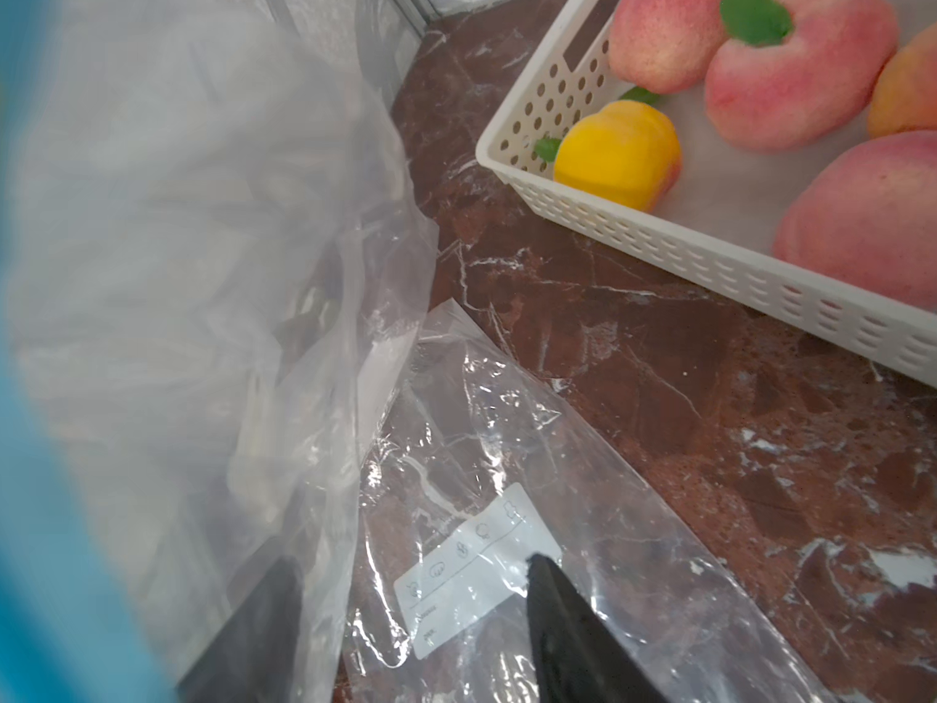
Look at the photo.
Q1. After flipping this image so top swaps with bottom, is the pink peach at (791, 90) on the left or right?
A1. right

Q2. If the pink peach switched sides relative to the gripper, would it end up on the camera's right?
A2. no

